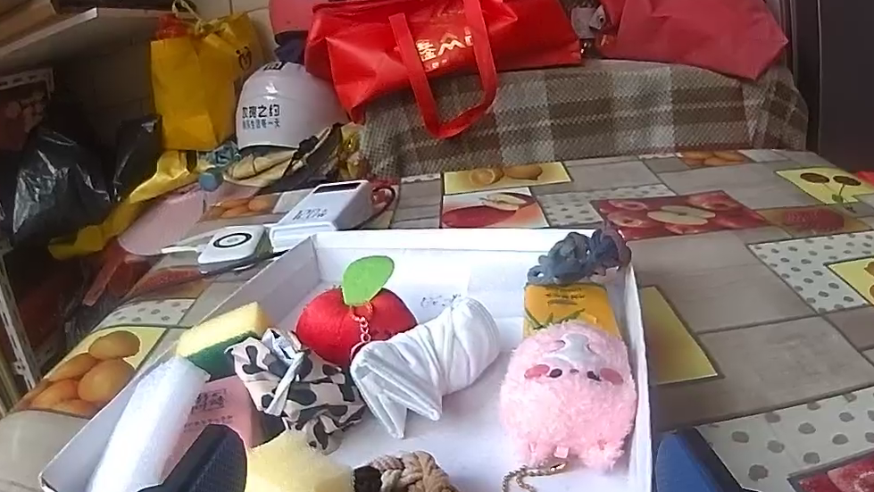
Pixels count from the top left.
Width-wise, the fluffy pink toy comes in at 5.9cm.
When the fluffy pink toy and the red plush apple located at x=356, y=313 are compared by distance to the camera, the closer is the fluffy pink toy.
